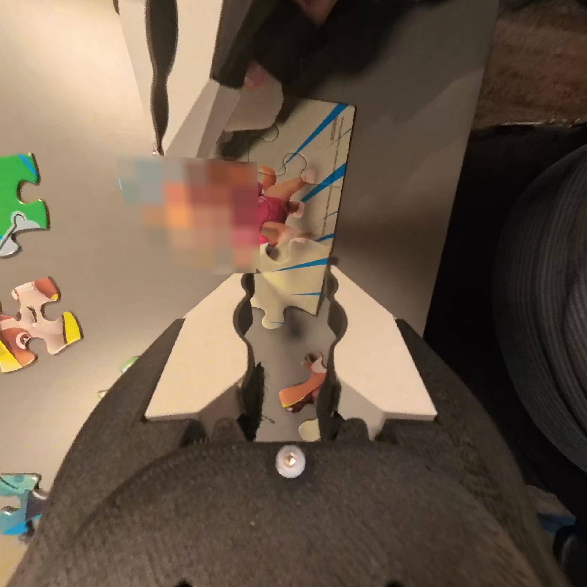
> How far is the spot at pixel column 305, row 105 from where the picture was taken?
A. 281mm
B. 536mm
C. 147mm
C. 147mm
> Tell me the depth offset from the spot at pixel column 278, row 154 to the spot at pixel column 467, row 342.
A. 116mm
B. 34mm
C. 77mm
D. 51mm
A. 116mm
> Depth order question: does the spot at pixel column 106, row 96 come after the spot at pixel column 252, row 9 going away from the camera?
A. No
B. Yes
B. Yes
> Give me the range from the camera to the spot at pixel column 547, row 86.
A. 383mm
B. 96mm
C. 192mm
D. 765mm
D. 765mm
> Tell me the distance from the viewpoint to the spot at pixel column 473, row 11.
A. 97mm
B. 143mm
B. 143mm
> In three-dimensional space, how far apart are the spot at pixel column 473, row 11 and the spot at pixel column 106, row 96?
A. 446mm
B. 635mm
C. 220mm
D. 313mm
C. 220mm
